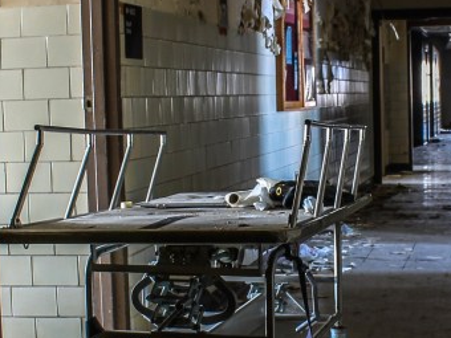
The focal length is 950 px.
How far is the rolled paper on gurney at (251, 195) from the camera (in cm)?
308.6
